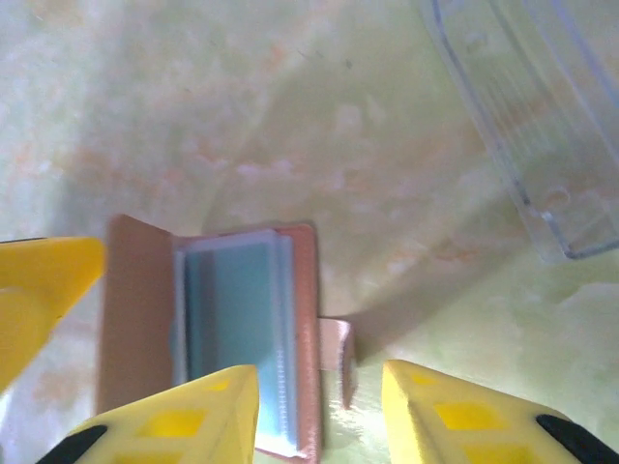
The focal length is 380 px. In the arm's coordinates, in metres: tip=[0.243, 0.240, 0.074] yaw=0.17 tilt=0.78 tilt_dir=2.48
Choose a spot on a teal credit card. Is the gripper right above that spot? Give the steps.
Teal credit card: pixel (230, 311)
Where the gripper would land: (407, 340)
Offset right in the picture: about -0.088 m
Offset up in the picture: about 0.009 m
Picture right, in the arm's axes = (cos(yaw), sin(yaw)) = (cos(0.17), sin(0.17)) = (0.986, 0.169)
Picture up, in the arm's axes = (-sin(yaw), cos(yaw)) = (-0.169, 0.986)
Move = offset right * picture right + offset up * picture up = -0.088 * (0.986, 0.169) + 0.009 * (-0.169, 0.986) = (-0.088, -0.006) m
Target = tip + move = (0.243, 0.240) + (-0.088, -0.006) = (0.155, 0.234) m
Distance to move = sqrt((-0.088)^2 + (-0.006)^2) = 0.088 m
Lined up (within 0.02 m)? 0.088 >= 0.02, so no
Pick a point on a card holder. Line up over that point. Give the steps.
Card holder: pixel (131, 319)
Where the gripper would land: (407, 340)
Offset right in the picture: about -0.124 m
Offset up in the picture: about 0.006 m
Picture right, in the arm's axes = (cos(yaw), sin(yaw)) = (cos(0.17), sin(0.17)) = (0.986, 0.169)
Picture up, in the arm's axes = (-sin(yaw), cos(yaw)) = (-0.169, 0.986)
Move = offset right * picture right + offset up * picture up = -0.124 * (0.986, 0.169) + 0.006 * (-0.169, 0.986) = (-0.123, -0.015) m
Target = tip + move = (0.243, 0.240) + (-0.123, -0.015) = (0.120, 0.225) m
Distance to move = sqrt((-0.123)^2 + (-0.015)^2) = 0.124 m
Lined up to begin with (within 0.02 m)? 0.124 >= 0.02, so no
